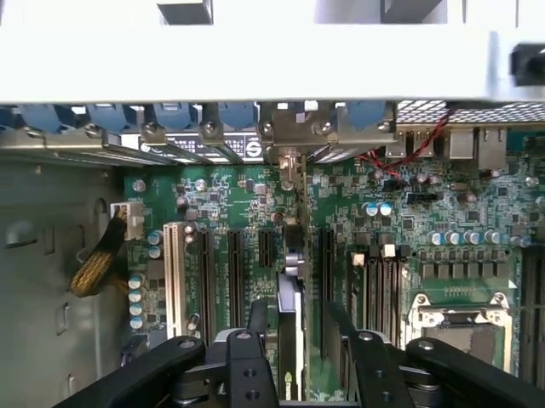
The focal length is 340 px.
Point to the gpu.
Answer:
[290,323]

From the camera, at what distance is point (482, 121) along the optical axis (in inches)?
7.35

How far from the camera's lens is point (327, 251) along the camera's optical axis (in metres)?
0.225

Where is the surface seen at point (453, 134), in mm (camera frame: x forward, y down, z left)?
(199, -44, -109)

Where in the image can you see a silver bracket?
(290,158)

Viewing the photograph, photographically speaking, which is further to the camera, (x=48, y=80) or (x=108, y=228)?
(x=108, y=228)

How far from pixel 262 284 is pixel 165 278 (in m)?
0.065

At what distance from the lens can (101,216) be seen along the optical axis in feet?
0.690

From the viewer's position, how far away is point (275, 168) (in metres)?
0.227

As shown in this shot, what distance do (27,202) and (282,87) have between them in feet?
0.437

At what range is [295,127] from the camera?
11.7 cm

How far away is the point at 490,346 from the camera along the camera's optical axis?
0.771 feet

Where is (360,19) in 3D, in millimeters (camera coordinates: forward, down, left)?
(239, -136, -64)

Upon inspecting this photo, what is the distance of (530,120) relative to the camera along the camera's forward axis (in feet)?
0.584

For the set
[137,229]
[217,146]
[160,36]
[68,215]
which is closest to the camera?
[160,36]

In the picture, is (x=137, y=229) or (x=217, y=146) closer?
(x=217, y=146)

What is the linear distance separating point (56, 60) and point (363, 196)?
0.192 m

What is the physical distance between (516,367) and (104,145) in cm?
29.7

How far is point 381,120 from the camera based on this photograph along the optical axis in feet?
0.382
